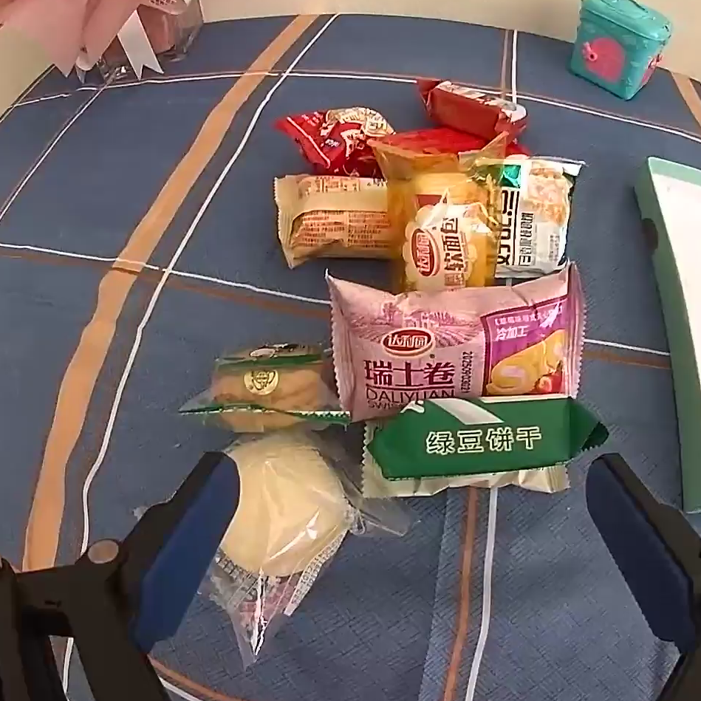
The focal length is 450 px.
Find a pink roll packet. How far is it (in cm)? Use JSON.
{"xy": [499, 340], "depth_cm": 16.4}
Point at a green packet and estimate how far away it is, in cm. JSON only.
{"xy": [438, 436], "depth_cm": 15.1}
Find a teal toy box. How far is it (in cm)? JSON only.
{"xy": [623, 36], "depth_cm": 30.5}
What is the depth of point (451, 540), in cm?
18.5
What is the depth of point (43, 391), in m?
0.21
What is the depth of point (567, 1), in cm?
37.4
